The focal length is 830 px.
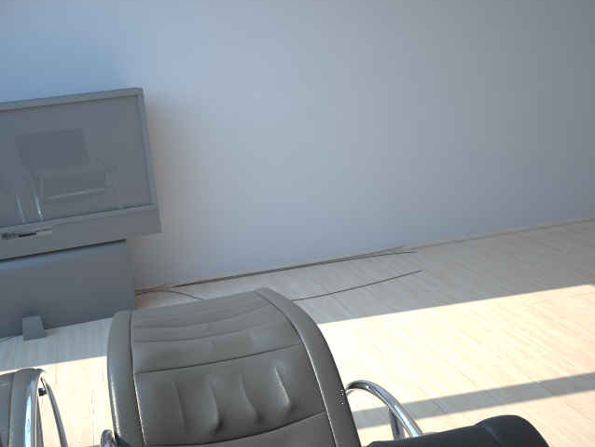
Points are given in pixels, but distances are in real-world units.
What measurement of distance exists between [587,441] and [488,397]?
1.80 ft

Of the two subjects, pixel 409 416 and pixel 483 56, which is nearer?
pixel 409 416

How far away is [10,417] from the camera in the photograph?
275cm

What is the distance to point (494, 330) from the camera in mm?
4519

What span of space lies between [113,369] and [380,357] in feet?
6.53

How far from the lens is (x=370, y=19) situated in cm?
597

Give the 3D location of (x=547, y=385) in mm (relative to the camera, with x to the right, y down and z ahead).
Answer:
(1135, 736, 3781)

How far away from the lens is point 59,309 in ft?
17.3

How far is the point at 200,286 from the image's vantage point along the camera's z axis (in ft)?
19.4

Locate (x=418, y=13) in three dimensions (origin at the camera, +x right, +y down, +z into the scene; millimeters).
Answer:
(879, -1529, 6053)

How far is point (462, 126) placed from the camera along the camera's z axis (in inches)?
248

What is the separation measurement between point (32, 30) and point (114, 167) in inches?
42.5

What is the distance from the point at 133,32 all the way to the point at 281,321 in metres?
3.36

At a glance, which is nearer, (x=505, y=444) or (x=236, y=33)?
(x=505, y=444)

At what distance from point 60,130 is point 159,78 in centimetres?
86

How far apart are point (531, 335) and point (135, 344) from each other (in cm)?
245

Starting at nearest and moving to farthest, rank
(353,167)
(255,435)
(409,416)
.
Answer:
(409,416) < (255,435) < (353,167)

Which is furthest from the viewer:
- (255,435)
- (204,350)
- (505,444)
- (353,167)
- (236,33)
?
(353,167)

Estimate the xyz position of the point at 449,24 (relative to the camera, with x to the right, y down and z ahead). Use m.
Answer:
(1.12, -1.46, 6.13)

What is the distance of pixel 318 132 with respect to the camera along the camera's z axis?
6024mm

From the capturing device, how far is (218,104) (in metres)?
5.80

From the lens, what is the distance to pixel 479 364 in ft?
13.4

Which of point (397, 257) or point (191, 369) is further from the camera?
point (397, 257)
